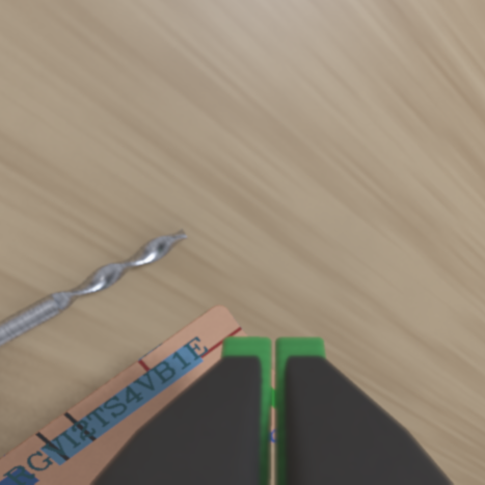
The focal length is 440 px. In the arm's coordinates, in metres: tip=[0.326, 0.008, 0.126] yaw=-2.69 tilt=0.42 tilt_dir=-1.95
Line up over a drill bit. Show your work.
Drill bit: pixel (56, 303)
Spot straight below the gripper: (222, 286)
Offset right in the image ≈ -0.043 m
Offset up in the image ≈ 0.002 m
Image right, in the arm's axes = (cos(yaw), sin(yaw)) = (cos(-2.69), sin(-2.69)) = (-0.900, -0.436)
Image up, in the arm's axes = (-sin(yaw), cos(yaw)) = (0.436, -0.900)
Move = offset right × image right + offset up × image up = -0.043 × (-0.900, -0.436) + 0.002 × (0.436, -0.900) = (0.040, 0.017) m
Target = tip + move = (0.326, 0.008) + (0.040, 0.017) = (0.366, 0.025) m
Distance to move = √(0.040² + 0.017²) = 0.043 m
Lined up already (within 0.02 m)? 0.043 ≥ 0.02, so no
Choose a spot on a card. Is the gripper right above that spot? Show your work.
Card: pixel (116, 409)
Spot straight below the gripper: (222, 286)
Offset right in the image ≈ -0.032 m
Offset up in the image ≈ -0.034 m
Image right, in the arm's axes = (cos(yaw), sin(yaw)) = (cos(-2.69), sin(-2.69)) = (-0.900, -0.436)
Image up, in the arm's axes = (-sin(yaw), cos(yaw)) = (0.436, -0.900)
Move = offset right × image right + offset up × image up = -0.032 × (-0.900, -0.436) + (-0.034) × (0.436, -0.900) = (0.014, 0.045) m
Target = tip + move = (0.326, 0.008) + (0.014, 0.045) = (0.340, 0.053) m
Distance to move = √(0.014² + 0.045²) = 0.047 m
Lined up (within 0.02 m)? 0.047 ≥ 0.02, so no
